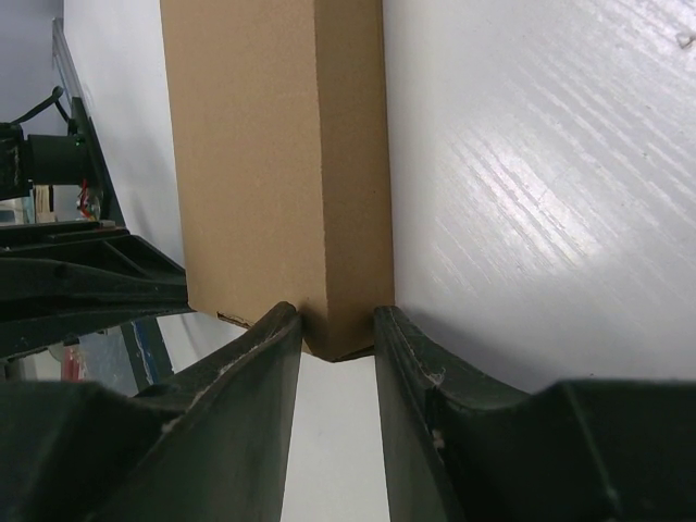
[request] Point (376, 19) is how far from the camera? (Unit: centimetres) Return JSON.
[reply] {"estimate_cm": 14.3}
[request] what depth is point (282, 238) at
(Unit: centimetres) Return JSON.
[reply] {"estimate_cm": 15.6}
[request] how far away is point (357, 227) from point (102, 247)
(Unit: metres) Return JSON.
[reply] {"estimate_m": 0.201}
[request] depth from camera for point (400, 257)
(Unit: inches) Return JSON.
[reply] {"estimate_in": 6.1}
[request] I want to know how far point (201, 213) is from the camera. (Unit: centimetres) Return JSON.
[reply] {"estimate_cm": 21.2}
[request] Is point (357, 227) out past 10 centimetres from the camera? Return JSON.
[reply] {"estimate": true}
